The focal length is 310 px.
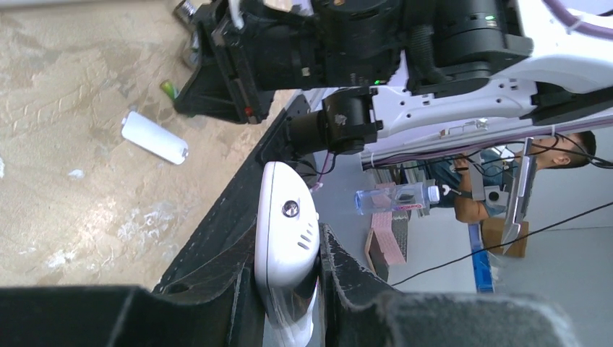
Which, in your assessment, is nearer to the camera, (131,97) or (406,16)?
(406,16)

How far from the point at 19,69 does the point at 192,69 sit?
0.517ft

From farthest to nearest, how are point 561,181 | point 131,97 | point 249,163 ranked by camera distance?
point 561,181 → point 249,163 → point 131,97

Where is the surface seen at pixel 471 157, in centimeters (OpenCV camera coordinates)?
(39.3, -4.5, 75.7)

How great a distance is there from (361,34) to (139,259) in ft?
0.79

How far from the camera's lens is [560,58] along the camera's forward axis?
0.836 feet

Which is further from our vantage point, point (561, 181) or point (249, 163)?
point (561, 181)

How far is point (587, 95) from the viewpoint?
13.21 inches

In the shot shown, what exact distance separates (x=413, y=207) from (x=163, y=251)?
1.714 feet

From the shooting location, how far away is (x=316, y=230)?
0.334ft

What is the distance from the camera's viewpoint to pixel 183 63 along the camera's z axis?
13.03 inches

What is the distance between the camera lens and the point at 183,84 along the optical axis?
12.85 inches

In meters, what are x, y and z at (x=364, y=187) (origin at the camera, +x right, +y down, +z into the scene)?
(0.139, 0.030, 0.811)

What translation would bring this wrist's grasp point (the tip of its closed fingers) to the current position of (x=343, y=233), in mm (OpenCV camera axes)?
(75, 93, 493)

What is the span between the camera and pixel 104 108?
24.9 cm

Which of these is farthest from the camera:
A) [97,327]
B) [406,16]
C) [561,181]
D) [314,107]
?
[561,181]

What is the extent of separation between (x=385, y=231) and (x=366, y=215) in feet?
0.21

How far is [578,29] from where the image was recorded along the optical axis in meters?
0.26

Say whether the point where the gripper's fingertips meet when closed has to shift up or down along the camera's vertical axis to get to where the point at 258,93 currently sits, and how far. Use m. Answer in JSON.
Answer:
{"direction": "up", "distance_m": 0.091}

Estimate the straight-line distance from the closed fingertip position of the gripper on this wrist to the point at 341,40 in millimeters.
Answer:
121

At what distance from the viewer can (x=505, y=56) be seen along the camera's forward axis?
20.6 centimetres

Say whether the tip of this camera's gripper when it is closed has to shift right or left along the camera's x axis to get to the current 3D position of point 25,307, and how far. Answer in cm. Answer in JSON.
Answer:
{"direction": "left", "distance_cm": 2.1}

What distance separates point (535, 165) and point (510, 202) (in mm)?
85

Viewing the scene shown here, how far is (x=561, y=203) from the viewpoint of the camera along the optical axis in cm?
252.5

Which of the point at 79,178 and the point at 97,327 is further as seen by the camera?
the point at 79,178

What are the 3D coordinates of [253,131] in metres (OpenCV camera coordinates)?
(-0.079, -0.060, 0.423)

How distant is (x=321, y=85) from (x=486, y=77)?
11.9 cm
